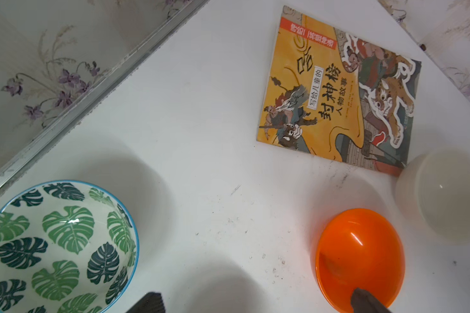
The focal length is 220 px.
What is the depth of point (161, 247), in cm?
25.6
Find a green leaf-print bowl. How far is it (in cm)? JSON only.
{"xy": [58, 258], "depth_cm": 22.5}
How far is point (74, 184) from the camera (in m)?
0.198
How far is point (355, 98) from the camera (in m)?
0.313
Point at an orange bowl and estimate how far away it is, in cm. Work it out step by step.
Position in the image: (359, 251)
Edge pixels: (316, 272), (402, 249)
Apparent size = √((402 - 316)² + (272 - 249)²) = 89 px
True size ≈ 10.3 cm
Depth = focal length · true size / apparent size = 220 · 10.3 / 89 = 25.5 cm
